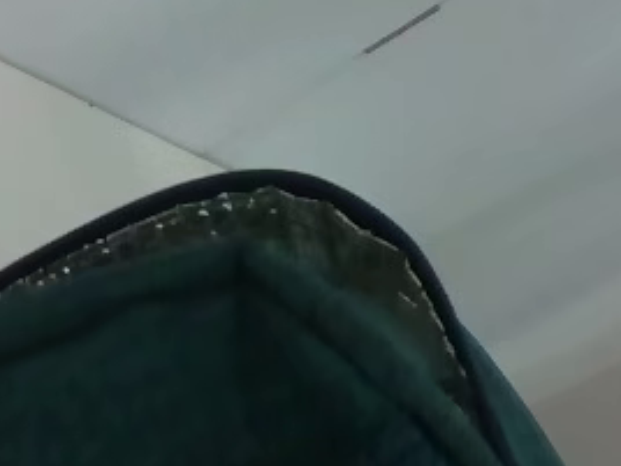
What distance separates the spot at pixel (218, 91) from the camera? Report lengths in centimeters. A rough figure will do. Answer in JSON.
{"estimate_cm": 68}
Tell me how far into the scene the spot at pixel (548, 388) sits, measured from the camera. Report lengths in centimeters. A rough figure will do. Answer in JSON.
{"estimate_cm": 164}
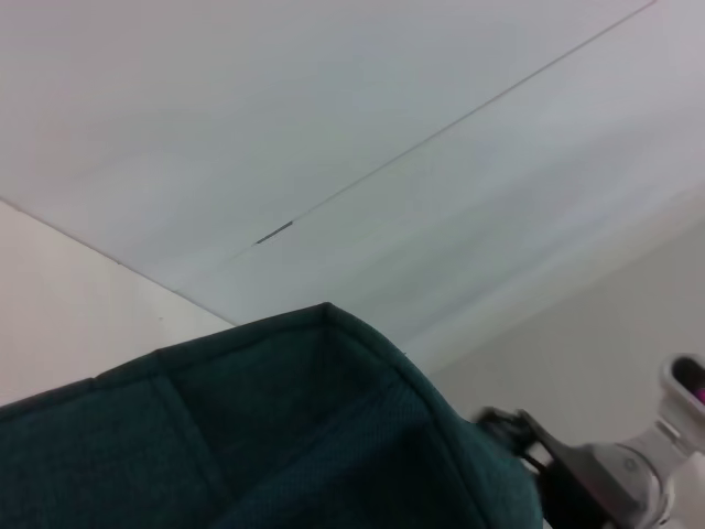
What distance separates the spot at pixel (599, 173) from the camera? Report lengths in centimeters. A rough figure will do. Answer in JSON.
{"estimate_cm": 99}
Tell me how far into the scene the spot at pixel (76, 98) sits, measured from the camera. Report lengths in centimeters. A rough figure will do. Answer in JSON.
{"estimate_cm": 43}
